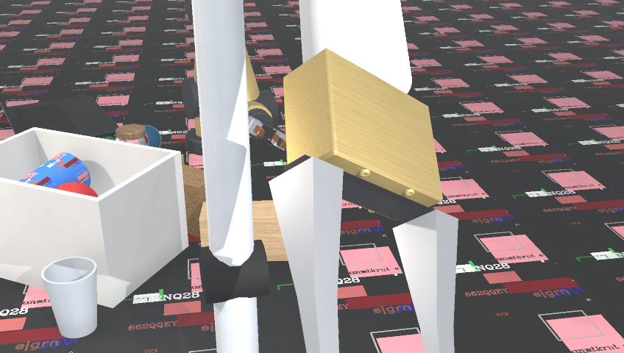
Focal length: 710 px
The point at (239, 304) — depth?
The point at (239, 304) sits about 78 cm away.
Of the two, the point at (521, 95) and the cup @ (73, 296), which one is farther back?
The point at (521, 95), it's more distant.
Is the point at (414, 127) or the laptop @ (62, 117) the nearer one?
Looks like the point at (414, 127).
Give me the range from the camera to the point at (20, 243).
Depth: 104 cm.
